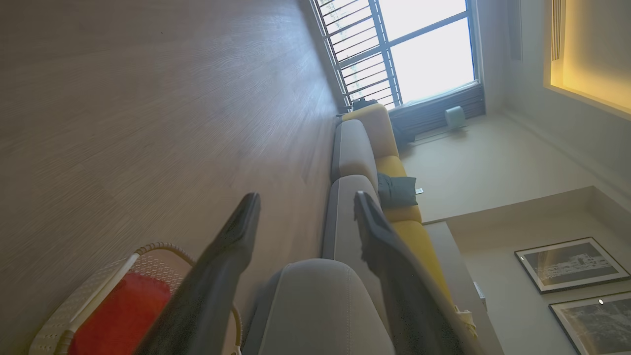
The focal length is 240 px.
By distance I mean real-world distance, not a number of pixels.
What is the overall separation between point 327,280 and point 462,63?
144.27 inches

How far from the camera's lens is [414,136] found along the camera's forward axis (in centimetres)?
353.4

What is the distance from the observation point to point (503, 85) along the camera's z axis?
3.093 m

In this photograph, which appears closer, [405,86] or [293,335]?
[293,335]

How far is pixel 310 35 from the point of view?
3.060m

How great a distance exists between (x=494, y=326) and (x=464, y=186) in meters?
1.288

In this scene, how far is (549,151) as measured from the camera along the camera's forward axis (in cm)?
240.7

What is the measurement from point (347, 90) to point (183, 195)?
3.314 metres

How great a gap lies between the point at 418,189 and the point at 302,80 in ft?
5.612

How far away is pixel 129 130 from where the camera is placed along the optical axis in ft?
1.827

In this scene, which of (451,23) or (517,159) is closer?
(517,159)

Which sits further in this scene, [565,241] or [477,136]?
[477,136]

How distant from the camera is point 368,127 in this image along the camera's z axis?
2843mm

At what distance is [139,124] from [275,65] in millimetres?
1156

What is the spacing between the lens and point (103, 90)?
0.522 meters

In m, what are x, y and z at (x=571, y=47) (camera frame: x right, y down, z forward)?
(2.528, -1.208, 2.198)

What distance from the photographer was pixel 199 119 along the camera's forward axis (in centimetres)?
78.6

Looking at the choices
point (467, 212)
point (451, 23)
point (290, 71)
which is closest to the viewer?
point (290, 71)

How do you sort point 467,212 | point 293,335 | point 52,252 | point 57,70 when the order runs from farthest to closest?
point 467,212
point 293,335
point 57,70
point 52,252

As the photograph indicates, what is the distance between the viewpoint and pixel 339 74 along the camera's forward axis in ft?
11.433

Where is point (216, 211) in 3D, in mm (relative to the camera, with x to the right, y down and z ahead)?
(-306, 130, 750)

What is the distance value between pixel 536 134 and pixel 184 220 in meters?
3.572

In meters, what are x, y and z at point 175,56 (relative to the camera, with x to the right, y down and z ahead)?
(-0.443, -0.363, 0.757)
